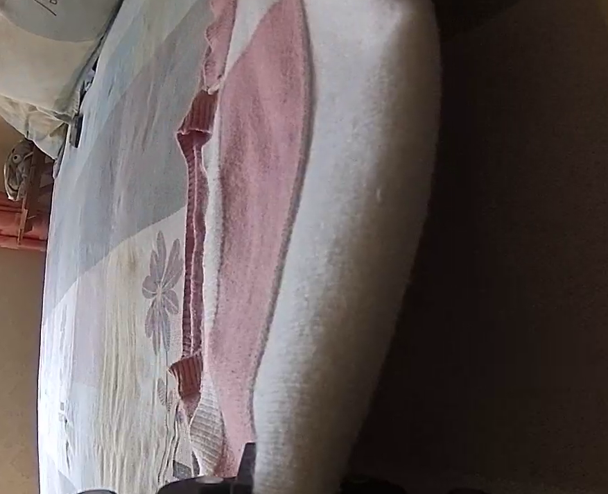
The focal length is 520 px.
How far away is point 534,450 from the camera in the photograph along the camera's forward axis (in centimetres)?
13.5

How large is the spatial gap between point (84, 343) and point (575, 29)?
697mm

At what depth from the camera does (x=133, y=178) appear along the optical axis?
0.554 meters

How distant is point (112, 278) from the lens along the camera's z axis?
571mm

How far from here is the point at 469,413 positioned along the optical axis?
0.517 feet

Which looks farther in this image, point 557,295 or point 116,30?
point 116,30

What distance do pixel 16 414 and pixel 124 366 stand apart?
2084mm

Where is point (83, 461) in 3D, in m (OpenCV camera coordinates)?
(-0.309, 0.289, 0.633)

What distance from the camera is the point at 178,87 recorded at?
0.468 meters

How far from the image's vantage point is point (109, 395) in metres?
0.533

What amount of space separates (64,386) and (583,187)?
893 millimetres

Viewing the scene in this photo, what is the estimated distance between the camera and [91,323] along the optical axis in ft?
2.149

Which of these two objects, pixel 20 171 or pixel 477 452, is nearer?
pixel 477 452

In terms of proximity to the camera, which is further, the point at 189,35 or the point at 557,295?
the point at 189,35

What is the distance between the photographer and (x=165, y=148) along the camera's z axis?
47.1cm

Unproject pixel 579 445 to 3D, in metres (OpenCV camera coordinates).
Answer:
(0.078, 0.052, 0.123)

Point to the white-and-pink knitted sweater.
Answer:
(326, 199)

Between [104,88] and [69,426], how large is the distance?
589mm
